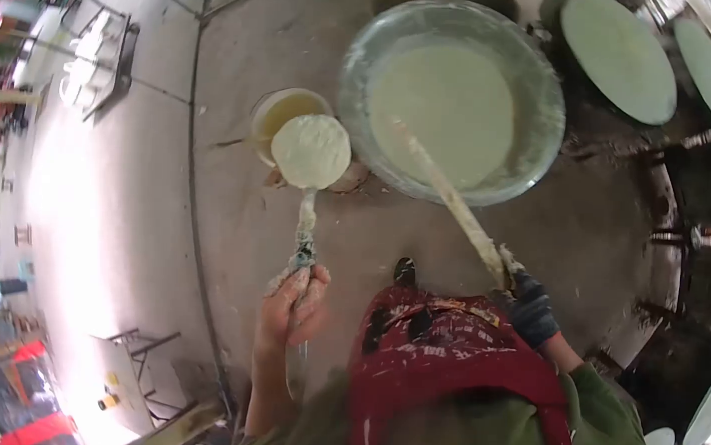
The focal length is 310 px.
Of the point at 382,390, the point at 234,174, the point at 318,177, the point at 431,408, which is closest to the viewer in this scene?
the point at 431,408

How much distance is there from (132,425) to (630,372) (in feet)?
8.571

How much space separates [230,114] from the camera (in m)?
1.572

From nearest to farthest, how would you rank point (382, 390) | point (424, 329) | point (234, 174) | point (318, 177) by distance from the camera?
point (382, 390) → point (318, 177) → point (424, 329) → point (234, 174)

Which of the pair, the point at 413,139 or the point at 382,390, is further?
the point at 413,139

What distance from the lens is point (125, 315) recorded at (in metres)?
1.869

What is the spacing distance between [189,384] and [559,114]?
2379 millimetres

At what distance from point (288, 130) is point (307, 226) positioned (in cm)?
12.5

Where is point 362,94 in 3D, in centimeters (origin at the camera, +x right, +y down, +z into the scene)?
(2.0, -34.6, 78.0)

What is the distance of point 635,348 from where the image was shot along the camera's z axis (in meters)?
1.073

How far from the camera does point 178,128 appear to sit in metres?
1.680

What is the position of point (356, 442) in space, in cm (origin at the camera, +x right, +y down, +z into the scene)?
(0.2, 18.6, 21.3)

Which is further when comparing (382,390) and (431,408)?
(382,390)

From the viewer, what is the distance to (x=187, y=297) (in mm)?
1628

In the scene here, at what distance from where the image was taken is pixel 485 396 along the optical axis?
23.6 centimetres

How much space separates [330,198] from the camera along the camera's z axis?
1.373 m

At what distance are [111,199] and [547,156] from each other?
2.755m

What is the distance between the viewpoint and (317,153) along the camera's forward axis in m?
0.377

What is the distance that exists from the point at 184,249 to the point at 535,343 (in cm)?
181.0

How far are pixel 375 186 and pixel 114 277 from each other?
2.227 metres

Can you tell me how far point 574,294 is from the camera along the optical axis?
1.156m

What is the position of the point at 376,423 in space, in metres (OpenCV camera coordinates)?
(0.020, 0.178, 0.231)
